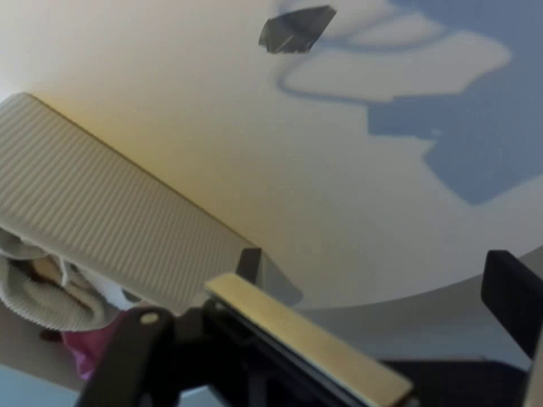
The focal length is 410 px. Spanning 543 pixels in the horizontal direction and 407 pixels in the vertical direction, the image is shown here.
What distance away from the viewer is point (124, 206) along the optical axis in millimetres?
446

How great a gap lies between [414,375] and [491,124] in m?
0.39

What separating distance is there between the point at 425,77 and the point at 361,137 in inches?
3.37

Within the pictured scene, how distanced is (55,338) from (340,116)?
48.7cm

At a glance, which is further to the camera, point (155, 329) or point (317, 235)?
point (317, 235)

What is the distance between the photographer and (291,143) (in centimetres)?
44.7

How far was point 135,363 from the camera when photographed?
0.287 ft

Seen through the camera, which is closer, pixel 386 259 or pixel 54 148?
pixel 54 148

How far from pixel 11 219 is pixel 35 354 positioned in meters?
0.31

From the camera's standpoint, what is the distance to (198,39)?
1.249 ft

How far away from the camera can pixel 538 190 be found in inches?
17.54

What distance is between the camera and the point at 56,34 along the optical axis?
1.290ft

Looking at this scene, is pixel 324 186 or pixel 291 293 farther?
pixel 291 293

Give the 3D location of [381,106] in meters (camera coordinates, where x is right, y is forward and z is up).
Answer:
(0.108, 0.403, 0.096)

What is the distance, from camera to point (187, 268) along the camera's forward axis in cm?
46.2

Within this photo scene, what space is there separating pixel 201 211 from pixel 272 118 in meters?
0.17

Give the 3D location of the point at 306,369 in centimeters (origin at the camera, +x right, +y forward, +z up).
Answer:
(0.7, 8.1, -3.3)

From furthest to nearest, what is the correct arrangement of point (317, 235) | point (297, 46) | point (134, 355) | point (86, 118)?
1. point (317, 235)
2. point (86, 118)
3. point (297, 46)
4. point (134, 355)

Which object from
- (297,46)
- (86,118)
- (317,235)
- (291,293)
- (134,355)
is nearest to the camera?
(134,355)

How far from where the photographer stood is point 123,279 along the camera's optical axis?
0.40 meters

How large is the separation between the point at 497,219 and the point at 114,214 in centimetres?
43.3

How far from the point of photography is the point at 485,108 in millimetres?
390

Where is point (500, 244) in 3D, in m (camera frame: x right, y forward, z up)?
(0.290, 0.510, -0.052)
